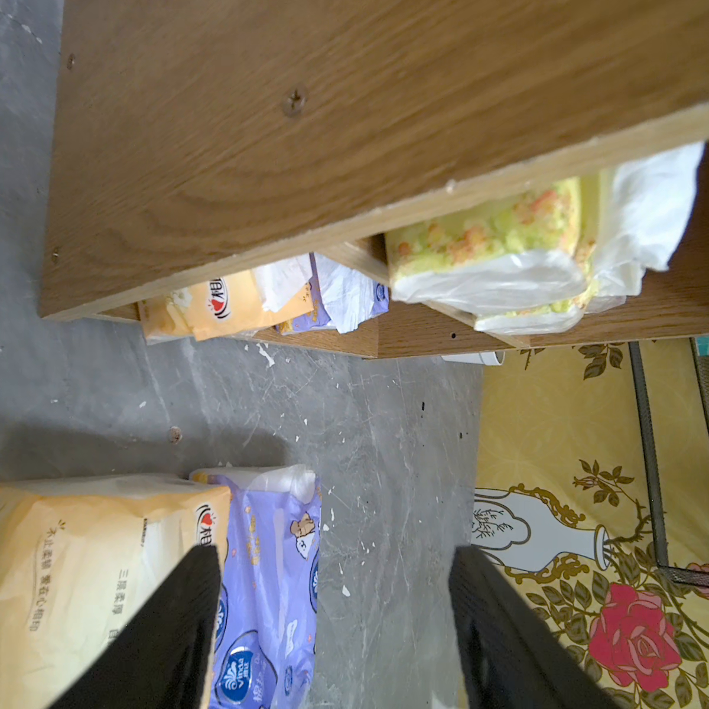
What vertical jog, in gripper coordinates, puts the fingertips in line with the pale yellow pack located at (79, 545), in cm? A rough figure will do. Down by 5cm.
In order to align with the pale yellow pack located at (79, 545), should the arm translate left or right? Left.
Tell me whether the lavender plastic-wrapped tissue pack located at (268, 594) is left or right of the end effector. Left.
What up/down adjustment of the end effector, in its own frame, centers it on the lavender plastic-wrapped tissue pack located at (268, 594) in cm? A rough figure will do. Down by 14cm.
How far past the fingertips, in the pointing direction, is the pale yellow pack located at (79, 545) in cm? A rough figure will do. About 4cm.
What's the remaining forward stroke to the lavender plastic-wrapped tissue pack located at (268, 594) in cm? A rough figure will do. About 9cm.
